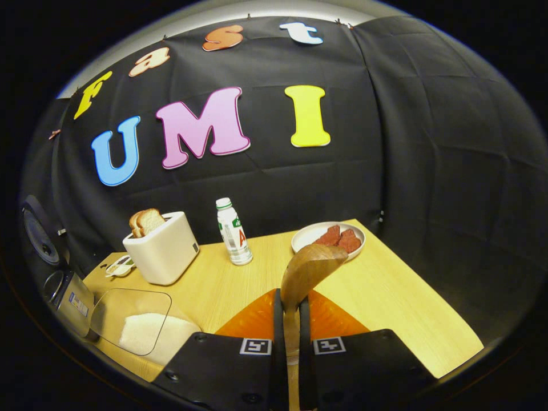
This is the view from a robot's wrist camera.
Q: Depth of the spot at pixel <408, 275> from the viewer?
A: About 0.295 meters
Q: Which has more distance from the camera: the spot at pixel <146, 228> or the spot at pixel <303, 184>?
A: The spot at pixel <303, 184>
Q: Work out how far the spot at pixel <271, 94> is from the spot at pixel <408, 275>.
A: About 0.806 meters
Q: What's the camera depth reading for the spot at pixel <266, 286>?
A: About 0.378 meters
